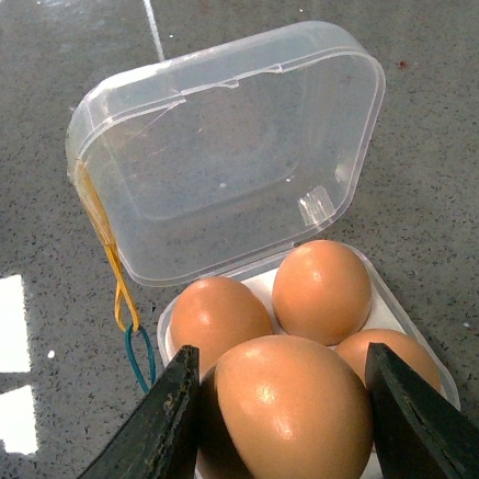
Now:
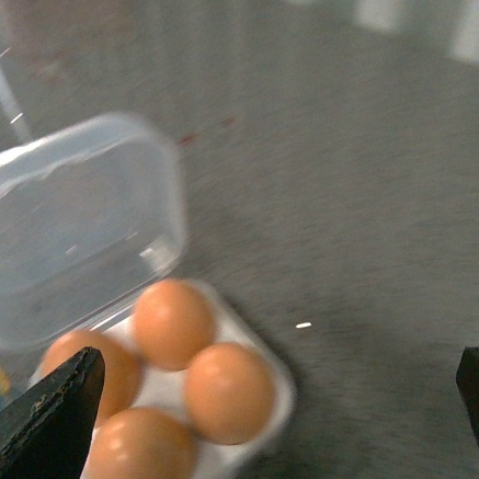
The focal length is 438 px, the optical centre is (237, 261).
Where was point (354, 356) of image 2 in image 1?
out of view
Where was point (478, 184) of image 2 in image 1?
out of view
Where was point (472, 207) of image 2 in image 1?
out of view
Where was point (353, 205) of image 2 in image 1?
out of view
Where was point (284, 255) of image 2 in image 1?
[452, 235]
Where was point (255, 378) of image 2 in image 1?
hidden
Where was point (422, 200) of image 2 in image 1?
out of view
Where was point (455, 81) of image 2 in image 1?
out of view
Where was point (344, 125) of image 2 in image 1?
out of view
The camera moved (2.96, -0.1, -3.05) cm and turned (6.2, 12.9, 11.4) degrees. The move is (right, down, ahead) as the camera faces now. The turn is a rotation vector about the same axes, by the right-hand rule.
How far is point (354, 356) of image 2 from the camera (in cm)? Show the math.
In image 1: out of view, so can't triangulate
Estimated depth ≈ 24.3 cm
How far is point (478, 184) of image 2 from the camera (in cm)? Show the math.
In image 1: out of view, so can't triangulate
Estimated depth ≈ 33.2 cm
